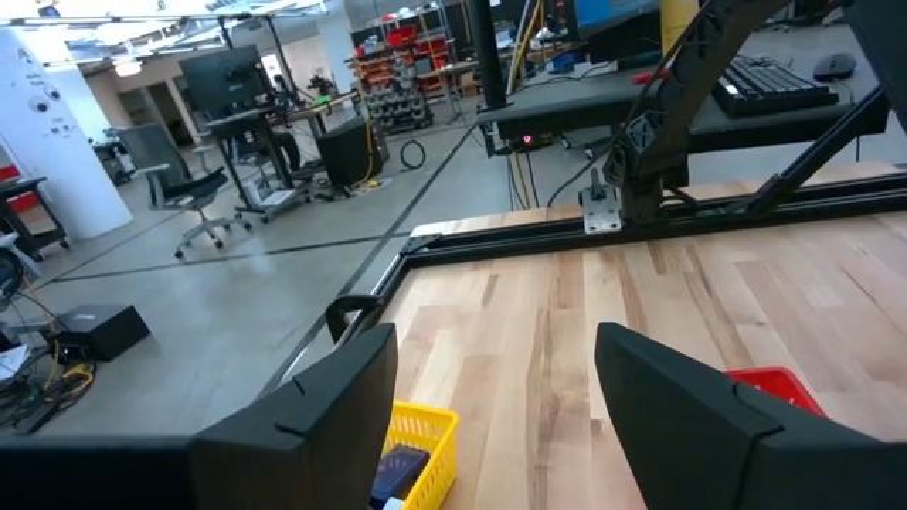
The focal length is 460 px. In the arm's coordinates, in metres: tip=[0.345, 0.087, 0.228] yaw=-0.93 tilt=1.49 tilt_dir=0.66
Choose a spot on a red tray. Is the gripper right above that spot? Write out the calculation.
Red tray: at (773, 380)
Where the gripper would land: below the image
Gap right in the image ≈ 0.165 m
Gap up in the image ≈ 0.160 m
Image right, in the arm's axes = (cos(yaw), sin(yaw)) = (cos(-0.93), sin(-0.93)) = (0.598, -0.802)
Image up, in the arm's axes = (-sin(yaw), cos(yaw)) = (0.802, 0.598)
Move = gap right × image right + gap up × image up = 0.165 × (0.598, -0.802) + 0.160 × (0.802, 0.598) = (0.227, -0.037) m
New position = tip + move = (0.345, 0.087) + (0.227, -0.037) = (0.572, 0.050) m
Length of the move = √(0.227² + (-0.037)²) = 0.230 m
Lined up (within 0.02 m)? 0.230 ≥ 0.02, so no
